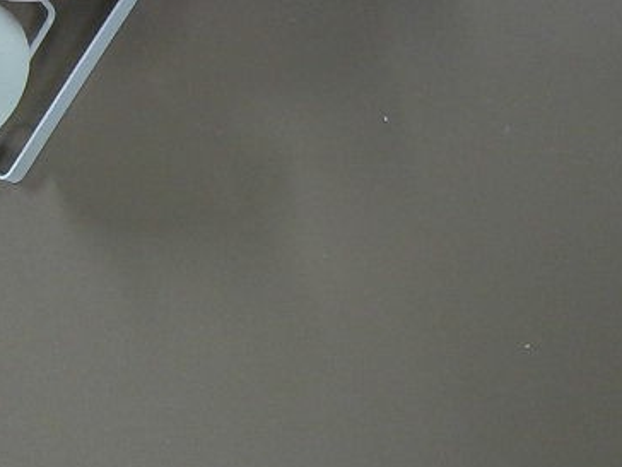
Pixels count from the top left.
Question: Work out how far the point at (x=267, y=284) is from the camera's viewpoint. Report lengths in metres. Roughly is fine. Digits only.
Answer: 0.39

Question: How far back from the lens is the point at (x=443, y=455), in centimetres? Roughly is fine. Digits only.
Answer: 38

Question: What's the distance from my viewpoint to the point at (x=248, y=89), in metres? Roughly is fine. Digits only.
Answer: 0.40

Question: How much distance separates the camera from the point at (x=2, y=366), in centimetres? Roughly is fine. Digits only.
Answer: 40

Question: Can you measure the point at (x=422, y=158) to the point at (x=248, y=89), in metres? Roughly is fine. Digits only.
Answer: 0.09

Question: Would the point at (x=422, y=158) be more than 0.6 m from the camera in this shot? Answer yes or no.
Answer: no

